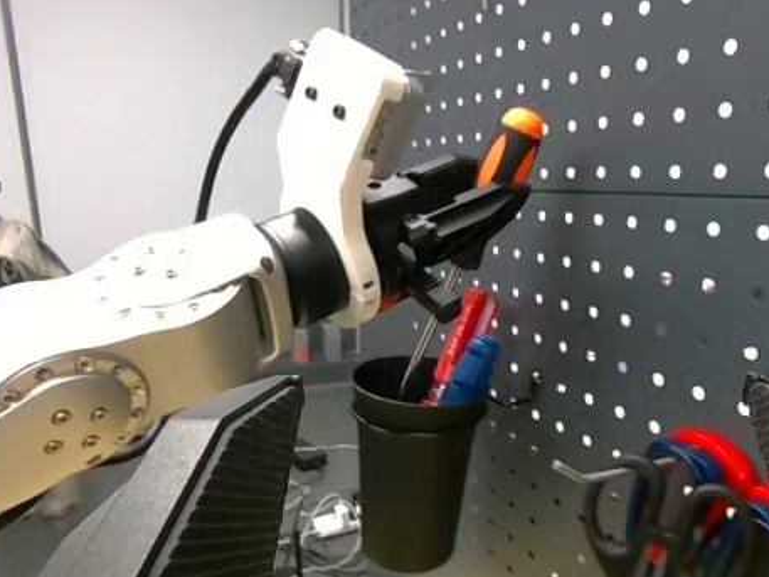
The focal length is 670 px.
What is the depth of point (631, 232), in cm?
30.8
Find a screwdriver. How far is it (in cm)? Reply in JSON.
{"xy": [507, 165], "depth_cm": 30.3}
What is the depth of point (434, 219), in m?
0.294
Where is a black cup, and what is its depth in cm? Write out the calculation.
Pixel: (399, 439)
Edges: (360, 465), (466, 465)
Apparent size = 466 - 360 = 106 px
Real size ~ 6.3 cm
Depth = focal length * real size / apparent size = 670 * 6.3 / 106 = 39.8 cm
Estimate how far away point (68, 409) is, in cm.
21.1
